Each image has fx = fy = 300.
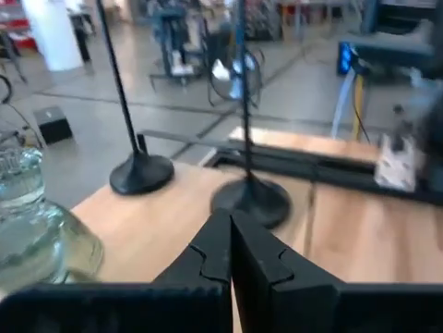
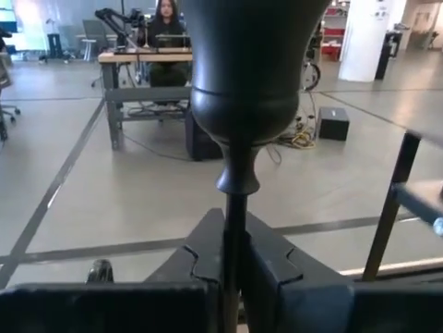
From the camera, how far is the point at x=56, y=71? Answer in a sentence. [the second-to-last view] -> Its depth is about 515 centimetres.
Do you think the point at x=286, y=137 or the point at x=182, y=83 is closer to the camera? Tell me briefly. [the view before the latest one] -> Looks like the point at x=286, y=137.
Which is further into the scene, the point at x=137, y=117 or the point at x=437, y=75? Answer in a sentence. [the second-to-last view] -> The point at x=137, y=117 is farther.
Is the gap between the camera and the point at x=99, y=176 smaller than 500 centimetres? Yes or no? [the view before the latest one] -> yes
